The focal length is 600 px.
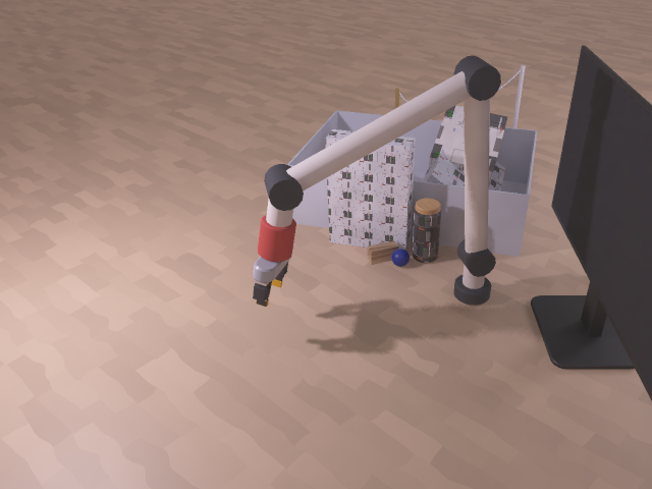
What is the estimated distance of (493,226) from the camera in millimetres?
1422

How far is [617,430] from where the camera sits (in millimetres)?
997

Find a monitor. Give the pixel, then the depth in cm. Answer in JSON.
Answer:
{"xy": [631, 230], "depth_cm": 95.9}

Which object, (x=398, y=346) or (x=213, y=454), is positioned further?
(x=398, y=346)

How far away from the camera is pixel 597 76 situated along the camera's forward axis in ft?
3.618

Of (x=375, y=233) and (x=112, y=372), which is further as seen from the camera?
(x=375, y=233)

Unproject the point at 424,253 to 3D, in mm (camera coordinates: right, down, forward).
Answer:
(234, 21, 1414)

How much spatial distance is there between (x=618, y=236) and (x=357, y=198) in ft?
2.018

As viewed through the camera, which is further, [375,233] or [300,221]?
[300,221]

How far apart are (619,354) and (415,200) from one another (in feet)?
1.894

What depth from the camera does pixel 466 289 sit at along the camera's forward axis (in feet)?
4.219

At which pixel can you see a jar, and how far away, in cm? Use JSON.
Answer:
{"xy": [426, 230], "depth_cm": 137.9}

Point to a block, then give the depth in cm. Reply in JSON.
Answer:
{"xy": [381, 252], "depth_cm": 143.0}

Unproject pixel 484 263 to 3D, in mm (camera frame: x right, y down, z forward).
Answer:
(333, 40, 1239)

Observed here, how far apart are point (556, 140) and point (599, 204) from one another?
1.002 meters

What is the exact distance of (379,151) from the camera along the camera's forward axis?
1348 mm

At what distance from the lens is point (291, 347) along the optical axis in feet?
3.976

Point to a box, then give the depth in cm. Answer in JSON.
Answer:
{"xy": [373, 196], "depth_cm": 141.6}

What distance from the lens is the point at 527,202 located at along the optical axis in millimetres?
1359

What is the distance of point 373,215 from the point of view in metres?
1.445

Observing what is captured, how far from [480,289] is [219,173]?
0.951 meters
